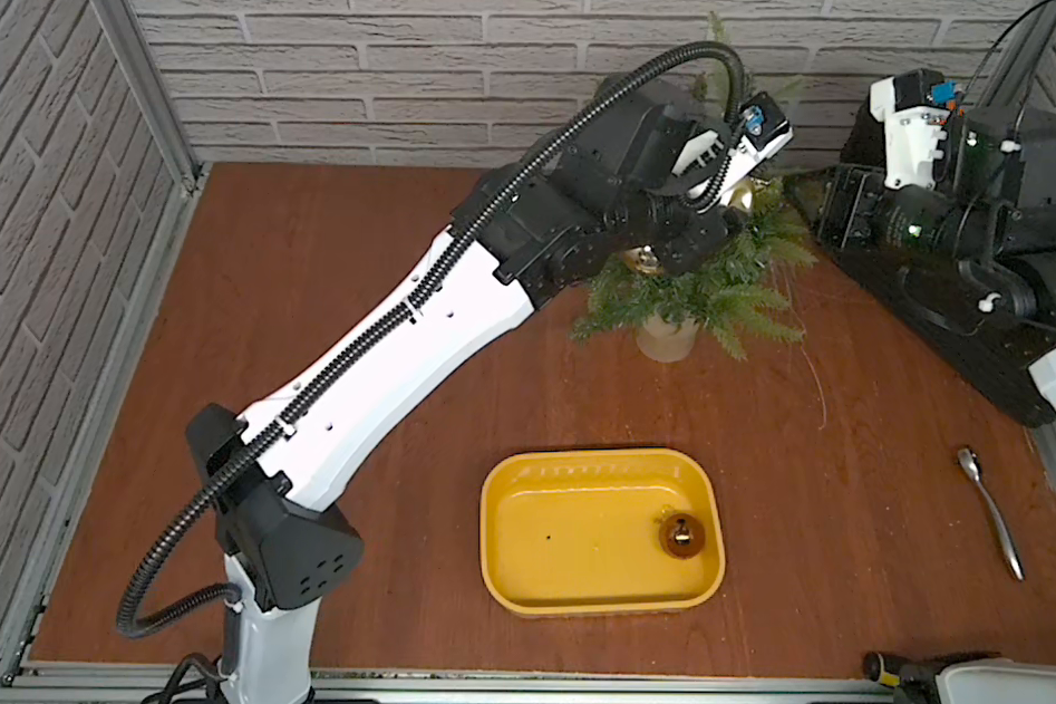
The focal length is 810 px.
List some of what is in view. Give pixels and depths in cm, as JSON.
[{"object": "metal spoon", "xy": [970, 460], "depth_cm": 92.2}, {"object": "white tree pot", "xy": [659, 344], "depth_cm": 100.3}, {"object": "yellow black screwdriver handle", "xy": [887, 669], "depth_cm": 78.0}]
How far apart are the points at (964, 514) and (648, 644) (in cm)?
38.8
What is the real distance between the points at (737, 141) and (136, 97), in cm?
89.5
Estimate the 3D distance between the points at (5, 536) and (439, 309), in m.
0.688
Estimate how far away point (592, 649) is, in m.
0.816
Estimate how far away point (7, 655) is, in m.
0.848
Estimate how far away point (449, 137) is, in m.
1.230
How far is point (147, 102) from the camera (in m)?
1.129
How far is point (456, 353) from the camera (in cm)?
48.8
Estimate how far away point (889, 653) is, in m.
0.812
